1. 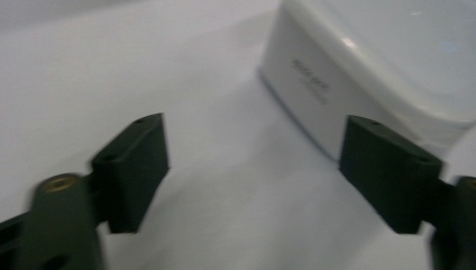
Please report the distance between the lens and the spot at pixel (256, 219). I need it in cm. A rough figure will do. ~12 centimeters.
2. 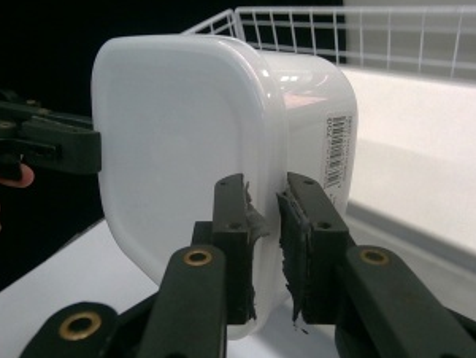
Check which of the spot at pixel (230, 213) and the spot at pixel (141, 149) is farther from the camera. The spot at pixel (141, 149).
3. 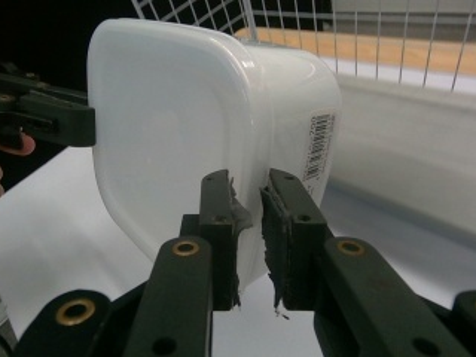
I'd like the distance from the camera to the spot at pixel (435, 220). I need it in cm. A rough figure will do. ~26 centimeters.
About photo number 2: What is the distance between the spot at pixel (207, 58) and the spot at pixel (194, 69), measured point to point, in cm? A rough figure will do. ~1 centimeter.
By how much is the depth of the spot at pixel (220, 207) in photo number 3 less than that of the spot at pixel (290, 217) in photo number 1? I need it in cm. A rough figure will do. 4 centimeters.
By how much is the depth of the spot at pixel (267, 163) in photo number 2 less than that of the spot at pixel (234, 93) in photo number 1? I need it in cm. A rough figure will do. 5 centimeters.
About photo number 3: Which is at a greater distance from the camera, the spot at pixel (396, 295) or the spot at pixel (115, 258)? The spot at pixel (115, 258).
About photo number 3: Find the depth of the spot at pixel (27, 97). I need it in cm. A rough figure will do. ~18 centimeters.
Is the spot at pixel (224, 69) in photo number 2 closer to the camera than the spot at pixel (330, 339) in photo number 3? No.
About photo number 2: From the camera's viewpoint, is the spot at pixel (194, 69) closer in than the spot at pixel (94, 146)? Yes.
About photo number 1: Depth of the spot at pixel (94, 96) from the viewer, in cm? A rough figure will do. ~14 centimeters.
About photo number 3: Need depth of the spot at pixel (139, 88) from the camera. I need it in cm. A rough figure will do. ~16 centimeters.
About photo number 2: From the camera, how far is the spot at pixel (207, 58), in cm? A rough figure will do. ~12 centimeters.
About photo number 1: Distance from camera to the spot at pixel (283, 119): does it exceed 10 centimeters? Yes.
